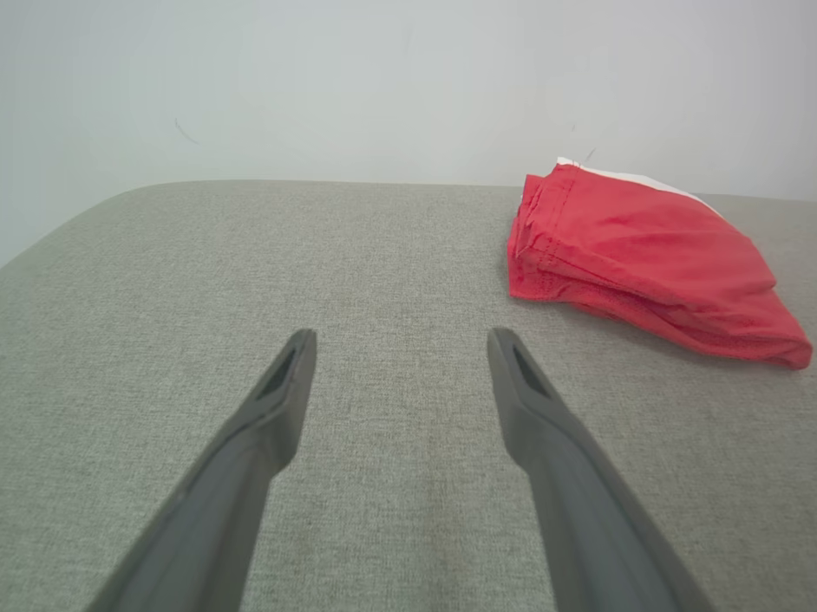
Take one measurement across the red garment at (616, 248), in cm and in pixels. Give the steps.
True size ≈ 15.9 cm
Opposite edges: (516, 218), (777, 296)
Size in the image = √((777 − 516)² + (296 − 218)²) = 272 px
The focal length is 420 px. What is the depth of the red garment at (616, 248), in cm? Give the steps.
Depth = focal length × true size ÷ size in the image = 420 × 15.9 ÷ 272 = 24.6 cm
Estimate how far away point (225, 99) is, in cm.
56.8
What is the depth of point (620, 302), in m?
0.229
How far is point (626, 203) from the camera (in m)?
0.291
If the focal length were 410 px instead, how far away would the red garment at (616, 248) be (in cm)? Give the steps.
Depth = focal length × true size ÷ size in the image = 410 × 15.9 ÷ 272 = 24.0 cm
